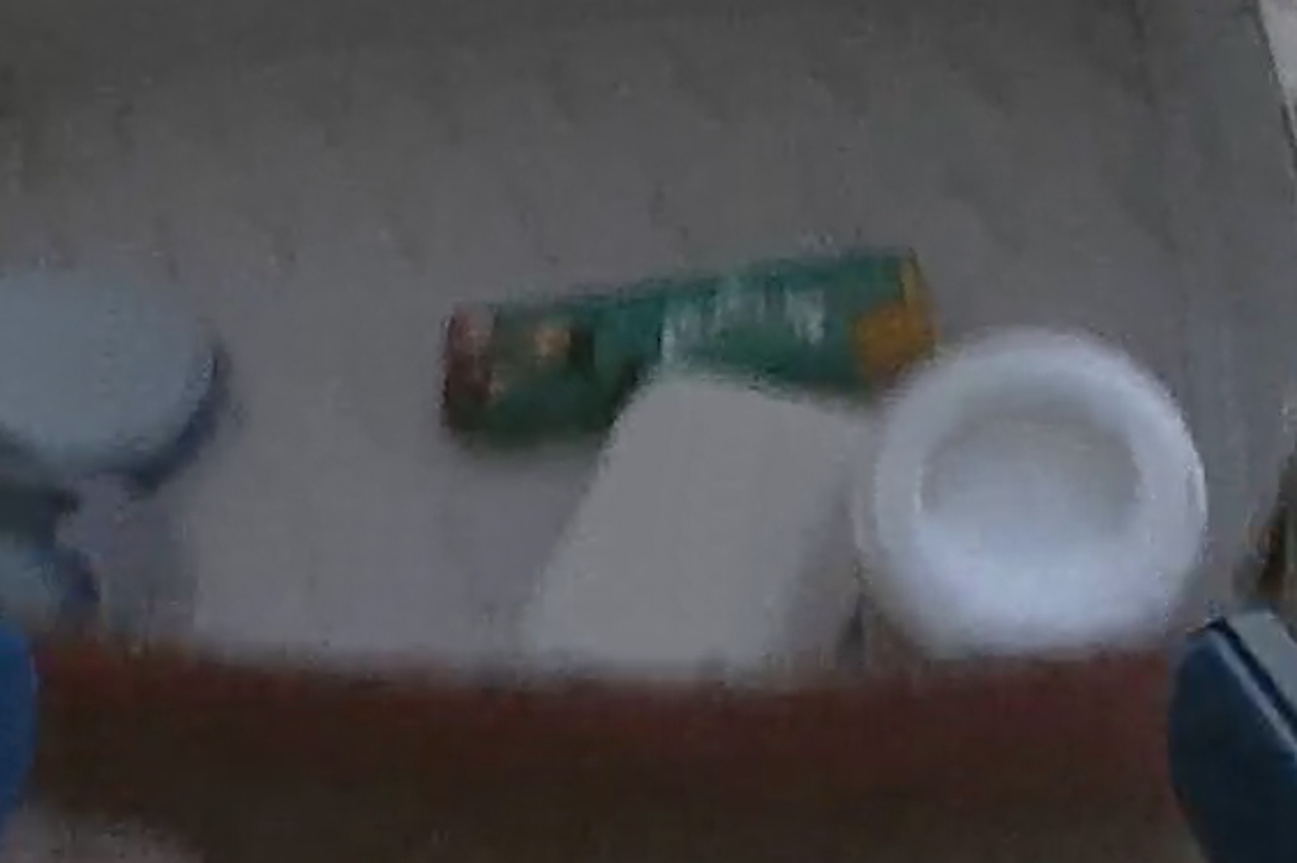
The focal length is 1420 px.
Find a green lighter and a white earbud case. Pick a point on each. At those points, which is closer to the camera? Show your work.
Green lighter: pixel (686, 340), depth ≈ 21.9 cm
White earbud case: pixel (698, 548), depth ≈ 18.7 cm
Compare the depths: 18.7 < 21.9
Closer to the camera: white earbud case
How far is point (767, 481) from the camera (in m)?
0.19
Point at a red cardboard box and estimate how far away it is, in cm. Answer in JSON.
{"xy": [605, 732], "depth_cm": 16.0}
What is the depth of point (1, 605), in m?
0.21
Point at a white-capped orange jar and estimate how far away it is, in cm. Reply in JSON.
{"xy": [1032, 490], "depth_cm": 15.3}
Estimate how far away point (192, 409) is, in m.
0.24
